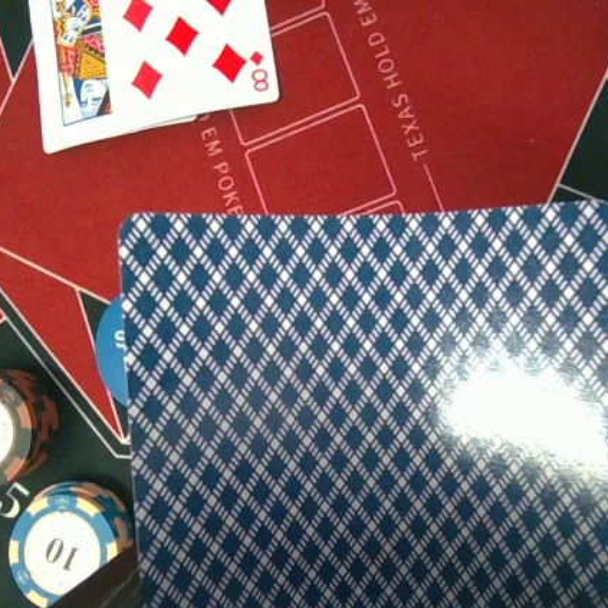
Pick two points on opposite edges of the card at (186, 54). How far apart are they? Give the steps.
Real span ≈ 6.1 cm
Opposite edges: (109, 64), (270, 45)
Apparent span = √((270 - 109)² + (64 - 45)²) = 162 px
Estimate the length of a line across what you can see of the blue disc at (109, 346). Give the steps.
Real span ≈ 3.2 cm
Opposite edges: (107, 307), (113, 396)
Apparent span = √((113 - 107)² + (396 - 307)²) = 89 px
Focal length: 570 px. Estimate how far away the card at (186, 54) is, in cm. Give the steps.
Distance = focal length × real span / apparent span = 570 × 6.1 / 162 = 21.5 cm
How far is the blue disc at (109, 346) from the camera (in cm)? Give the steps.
Distance = focal length × real span / apparent span = 570 × 3.2 / 89 = 20.5 cm
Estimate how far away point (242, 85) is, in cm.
19.9
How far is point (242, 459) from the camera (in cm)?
6.8
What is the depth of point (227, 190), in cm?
20.2
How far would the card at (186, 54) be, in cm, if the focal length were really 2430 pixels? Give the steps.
Distance = focal length × real span / apparent span = 2430 × 6.1 / 162 = 91.5 cm
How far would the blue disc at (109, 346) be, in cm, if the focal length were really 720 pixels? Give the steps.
Distance = focal length × real span / apparent span = 720 × 3.2 / 89 = 25.9 cm
